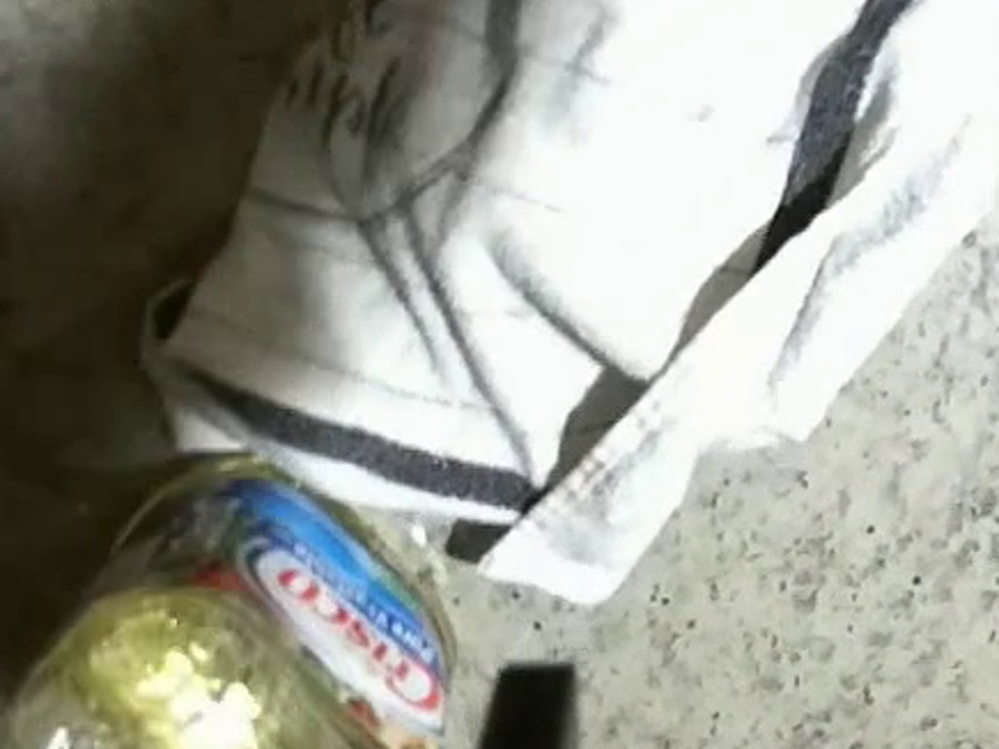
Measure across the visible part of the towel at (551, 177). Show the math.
Real size ≈ 16.7 cm
Opposite edges: (342, 11), (830, 398)
Size in pixels = √((830 − 342)² + (398 − 11)²) = 623 px
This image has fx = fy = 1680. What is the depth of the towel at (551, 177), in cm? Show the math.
Depth = focal length × real size / size in pixels = 1680 × 16.7 / 623 = 45.0 cm
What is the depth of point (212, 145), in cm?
46.4
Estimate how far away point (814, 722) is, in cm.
53.0
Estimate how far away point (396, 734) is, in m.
0.413
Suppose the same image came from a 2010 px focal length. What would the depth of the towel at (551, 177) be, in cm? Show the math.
Depth = focal length × real size / size in pixels = 2010 × 16.7 / 623 = 53.9 cm
